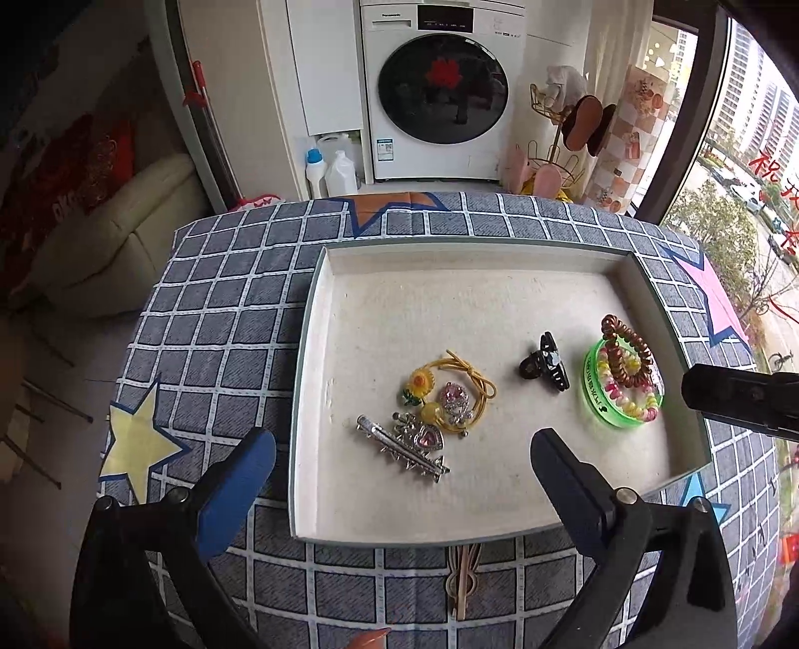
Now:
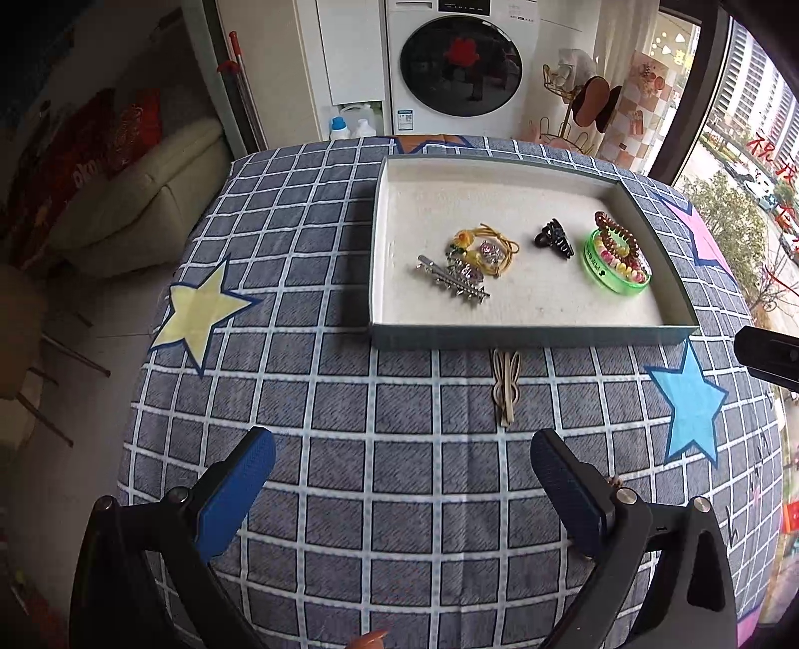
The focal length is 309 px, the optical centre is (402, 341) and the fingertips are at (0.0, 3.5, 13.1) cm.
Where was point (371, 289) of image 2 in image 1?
[292, 476]
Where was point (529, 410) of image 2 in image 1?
[487, 598]
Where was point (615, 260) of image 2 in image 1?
[623, 396]
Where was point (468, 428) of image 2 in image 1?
[415, 618]
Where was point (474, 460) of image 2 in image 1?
[421, 645]
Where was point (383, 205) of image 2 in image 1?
[319, 326]
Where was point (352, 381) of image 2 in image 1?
[289, 564]
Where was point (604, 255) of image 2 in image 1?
[609, 389]
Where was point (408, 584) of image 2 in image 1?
out of view
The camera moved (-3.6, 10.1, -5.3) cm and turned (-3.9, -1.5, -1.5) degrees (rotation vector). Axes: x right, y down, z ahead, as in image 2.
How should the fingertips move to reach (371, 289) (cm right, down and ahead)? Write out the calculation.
Match in image 1: (292, 476)
Lens distortion: too large to triangulate
Depth: about 20.2 cm
Right of the camera = (x - centre x) * depth / focal length = (371 - 402) * 20.2 / 309 = -2.0 cm
Down from the camera = (y - centre y) * depth / focal length = (289 - 341) * 20.2 / 309 = -3.4 cm
From the fingertips = (right, down, depth) - fingertips = (-2.0, -3.4, 20.2) - (0.0, 3.5, 13.1) = (-2.0, -6.9, 7.1) cm
Between the fingers? no
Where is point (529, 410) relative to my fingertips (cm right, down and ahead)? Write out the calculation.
Match in image 1: (487, 598)
Lens distortion: too large to triangulate
Depth: about 19.6 cm
Right of the camera: about 8.7 cm
Down from the camera: about 4.8 cm
From the fingertips = (right, down, depth) - fingertips = (8.7, 4.8, 19.6) - (0.0, 3.5, 13.1) = (8.7, 1.3, 6.5) cm
Between the fingers? no
